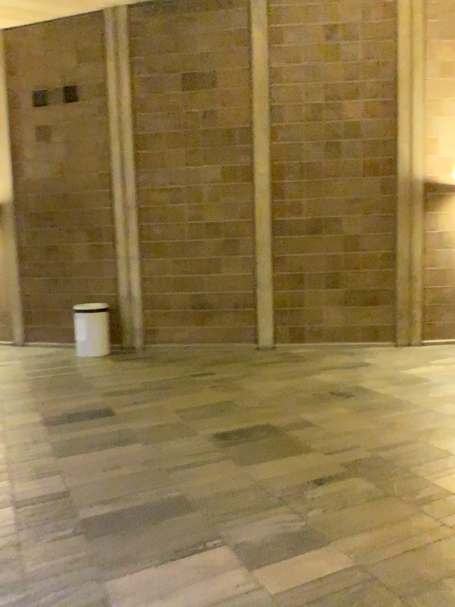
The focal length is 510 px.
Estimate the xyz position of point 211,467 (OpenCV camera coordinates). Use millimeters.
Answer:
(-102, 1116, 3316)

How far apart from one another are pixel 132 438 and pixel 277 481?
1.28m

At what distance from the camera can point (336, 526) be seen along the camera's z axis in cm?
256

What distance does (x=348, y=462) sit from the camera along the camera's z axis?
332 cm

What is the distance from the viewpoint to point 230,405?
4605 mm

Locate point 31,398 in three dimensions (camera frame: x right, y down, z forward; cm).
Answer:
(-189, 98, 488)

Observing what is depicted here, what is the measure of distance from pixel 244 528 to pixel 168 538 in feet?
1.25

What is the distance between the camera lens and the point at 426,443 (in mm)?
3572

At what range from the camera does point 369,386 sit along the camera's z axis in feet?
16.2

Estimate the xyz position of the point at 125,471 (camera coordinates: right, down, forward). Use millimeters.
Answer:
(-653, 1131, 3271)

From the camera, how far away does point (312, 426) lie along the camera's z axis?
3.99 metres

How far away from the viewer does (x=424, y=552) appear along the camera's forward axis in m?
2.35

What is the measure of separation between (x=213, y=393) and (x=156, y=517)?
2.30 m

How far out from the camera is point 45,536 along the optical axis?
255 centimetres

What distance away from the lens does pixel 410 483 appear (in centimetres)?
300
